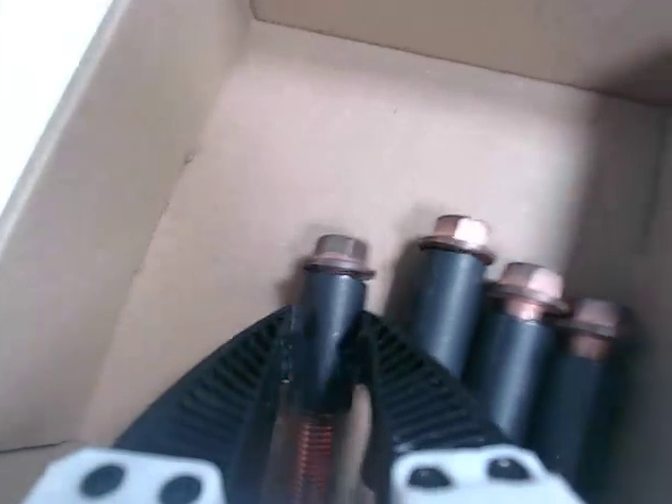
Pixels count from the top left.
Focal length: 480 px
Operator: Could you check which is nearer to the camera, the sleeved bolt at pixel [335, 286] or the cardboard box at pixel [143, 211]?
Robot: sleeved bolt
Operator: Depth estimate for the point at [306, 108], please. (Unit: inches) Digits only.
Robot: 6.8
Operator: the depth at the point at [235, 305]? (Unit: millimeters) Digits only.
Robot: 155
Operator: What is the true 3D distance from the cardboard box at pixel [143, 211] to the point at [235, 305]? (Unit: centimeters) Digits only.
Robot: 4.3
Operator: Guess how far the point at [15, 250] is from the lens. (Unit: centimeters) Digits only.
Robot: 12.1
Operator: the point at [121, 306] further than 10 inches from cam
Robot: No.
